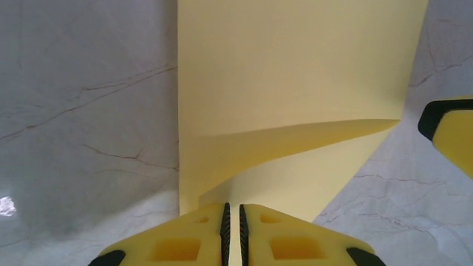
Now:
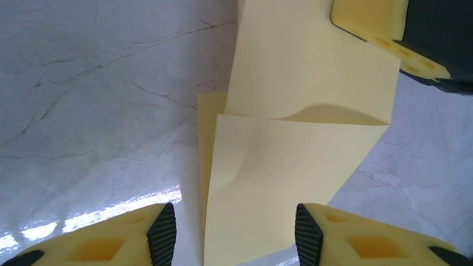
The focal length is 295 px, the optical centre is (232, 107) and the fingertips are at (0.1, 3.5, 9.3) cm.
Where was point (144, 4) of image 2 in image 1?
[99, 33]
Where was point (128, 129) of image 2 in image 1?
[79, 205]
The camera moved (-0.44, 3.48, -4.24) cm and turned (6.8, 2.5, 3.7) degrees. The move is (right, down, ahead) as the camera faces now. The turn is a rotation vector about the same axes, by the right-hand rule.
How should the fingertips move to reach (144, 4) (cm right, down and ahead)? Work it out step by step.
In image 1: (99, 33)
Lens distortion: small
Corrected for the turn = (99, 33) rotated by (-6.8, -2.5, -3.7) degrees = (83, 77)
Parallax in y = 77 - 4 = 73 px
Pixels from centre = 77 - 107 = -30 px
Depth = (focal length * move down - pixels from centre * move ahead) / parallax = (295 * 3.48 - (-30) * (-4.24)) / 73 = (1026.6 - 127.2) / 73 = 899.4 / 73 = 12.3 cm
Right of the camera = (x - centre x) * depth / focal length = (144 - 232) * 12.3 / 295 = -3.7 cm
Down from the camera = (y - centre y) * depth / focal length = (4 - 107) * 12.3 / 295 = -4.3 cm
Offset = (right, down, depth) - fingertips = (-3.7, -4.3, 12.3) - (0.1, 3.5, 9.3) = (-3.8, -7.8, 3.0) cm
Between the fingers? no
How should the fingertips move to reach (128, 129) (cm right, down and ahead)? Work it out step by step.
In image 1: (79, 205)
Lens distortion: small
Corrected for the turn = (79, 205) rotated by (-6.8, -2.5, -3.7) degrees = (62, 260)
Parallax in y = 260 - 129 = 131 px
Pixels from centre = 260 - 107 = 153 px
Depth = (focal length * move down - pixels from centre * move ahead) / parallax = (295 * 3.48 - 153 * (-4.24)) / 131 = (1026.6 - (-648.72)) / 131 = 1675.32 / 131 = 12.8 cm
Right of the camera = (x - centre x) * depth / focal length = (128 - 232) * 12.8 / 295 = -4.5 cm
Down from the camera = (y - centre y) * depth / focal length = (129 - 107) * 12.8 / 295 = 1.0 cm
Offset = (right, down, depth) - fingertips = (-4.5, 1.0, 12.8) - (0.1, 3.5, 9.3) = (-4.6, -2.5, 3.5) cm
Between the fingers? no
